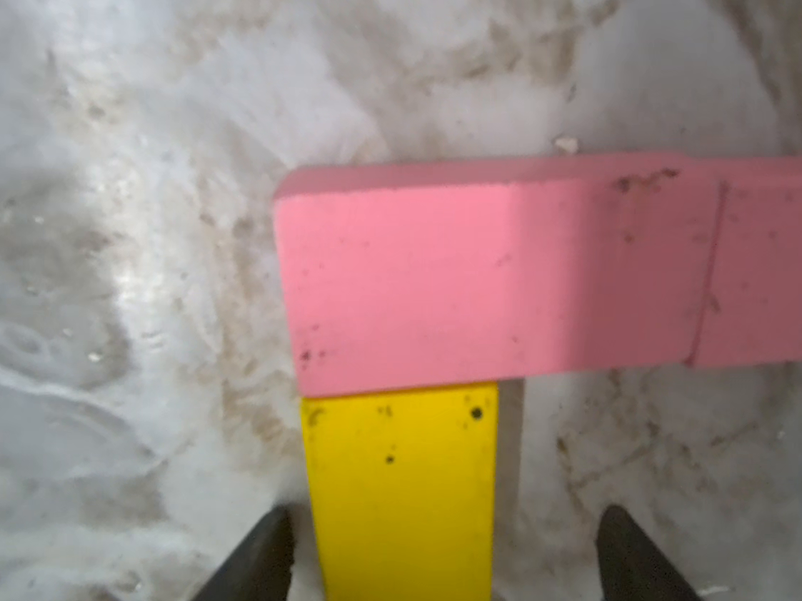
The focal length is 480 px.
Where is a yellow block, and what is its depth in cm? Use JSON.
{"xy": [401, 528], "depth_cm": 8.0}
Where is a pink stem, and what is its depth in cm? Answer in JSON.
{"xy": [660, 267], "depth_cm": 6.9}
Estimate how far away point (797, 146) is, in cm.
8.1
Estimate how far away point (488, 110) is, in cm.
7.4
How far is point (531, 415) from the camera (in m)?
0.094
